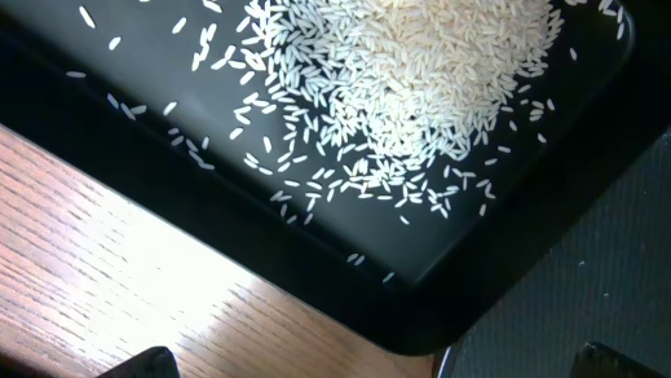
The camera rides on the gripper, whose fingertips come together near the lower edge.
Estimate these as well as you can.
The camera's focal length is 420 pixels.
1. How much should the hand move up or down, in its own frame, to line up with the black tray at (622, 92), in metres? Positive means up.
0.040
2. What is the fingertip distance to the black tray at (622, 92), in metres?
0.171
